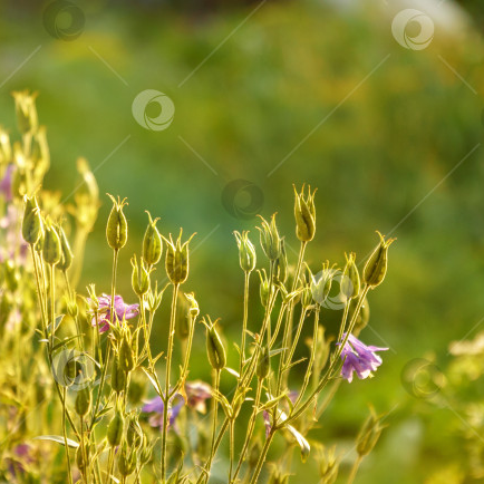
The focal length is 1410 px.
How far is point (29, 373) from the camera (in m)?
0.852
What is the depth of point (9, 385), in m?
0.855
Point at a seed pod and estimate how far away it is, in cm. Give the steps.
Position in the image: (377, 263)
Opposite edges: (369, 286), (383, 235)
Span in the image = sqrt((383 - 369)^2 + (286 - 235)^2) = 53 px
Physical span: about 2.4 cm
Distance = focal length * physical span / span in the image = 1410 * 2.4 / 53 = 63.8 cm
